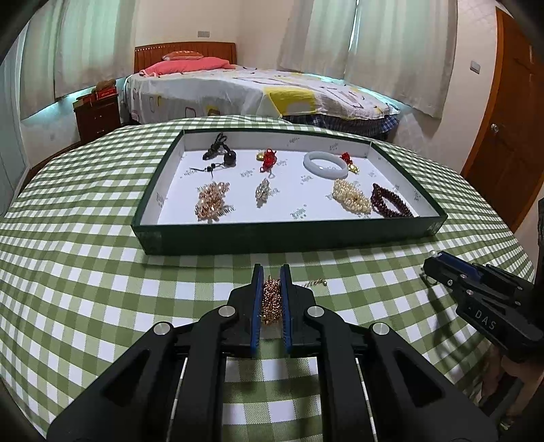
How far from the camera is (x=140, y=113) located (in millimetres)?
1229

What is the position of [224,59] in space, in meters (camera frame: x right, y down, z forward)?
(-0.633, -2.128, 2.137)

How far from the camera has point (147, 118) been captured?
1152 millimetres

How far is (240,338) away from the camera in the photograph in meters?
0.068

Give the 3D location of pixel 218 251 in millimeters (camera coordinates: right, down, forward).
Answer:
(-44, 25, 164)

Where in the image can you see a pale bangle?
(325, 165)

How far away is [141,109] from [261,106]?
1.285 m

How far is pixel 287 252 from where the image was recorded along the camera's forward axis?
0.584 feet

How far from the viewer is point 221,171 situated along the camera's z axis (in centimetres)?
26.0

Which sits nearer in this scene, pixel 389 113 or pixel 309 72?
pixel 389 113

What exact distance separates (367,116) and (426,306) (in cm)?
115.0

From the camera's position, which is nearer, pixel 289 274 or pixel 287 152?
pixel 289 274

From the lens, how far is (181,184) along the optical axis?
9.09 inches

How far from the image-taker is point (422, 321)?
131mm

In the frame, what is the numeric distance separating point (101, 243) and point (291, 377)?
0.199 m

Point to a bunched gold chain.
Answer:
(270, 301)

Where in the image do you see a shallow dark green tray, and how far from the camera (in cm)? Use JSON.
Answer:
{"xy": [289, 234], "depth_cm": 16.1}

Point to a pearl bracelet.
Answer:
(351, 200)

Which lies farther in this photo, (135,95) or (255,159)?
(135,95)

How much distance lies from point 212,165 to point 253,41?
8.993ft

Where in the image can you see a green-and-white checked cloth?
[85,272]

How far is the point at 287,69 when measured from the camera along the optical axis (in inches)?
70.30
